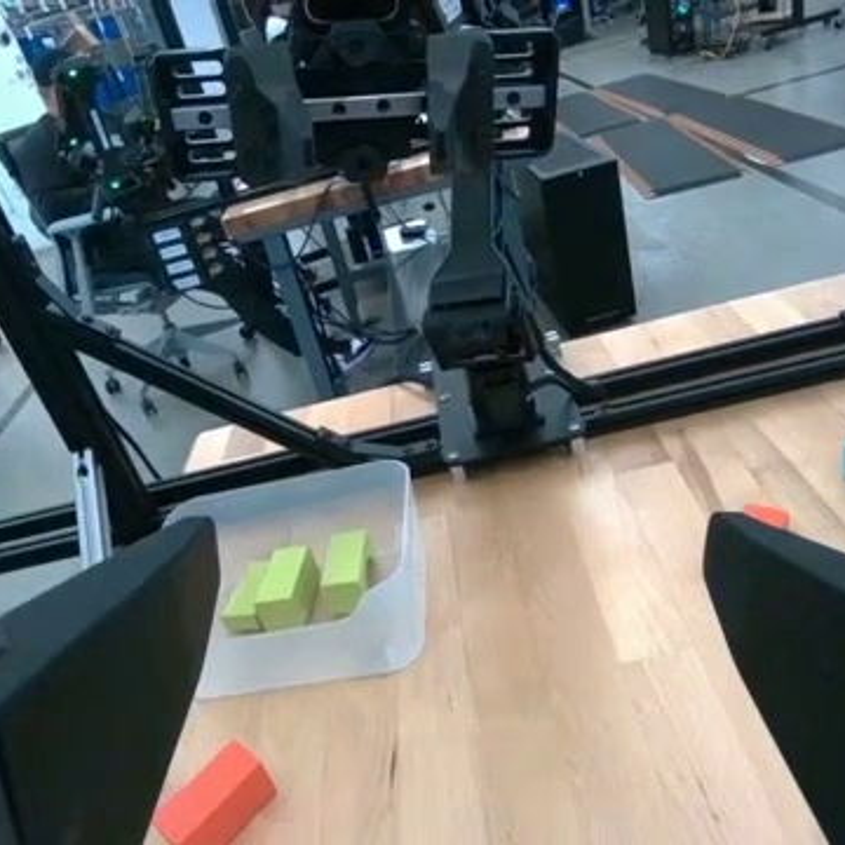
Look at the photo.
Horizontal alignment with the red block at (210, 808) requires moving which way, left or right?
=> Left
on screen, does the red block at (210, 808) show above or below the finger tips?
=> Below
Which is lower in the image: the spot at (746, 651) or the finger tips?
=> The spot at (746, 651)
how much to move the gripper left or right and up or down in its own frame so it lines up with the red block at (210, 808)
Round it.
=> 12 centimeters left; 29 centimeters down
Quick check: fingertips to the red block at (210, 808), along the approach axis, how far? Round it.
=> Approximately 21 centimeters
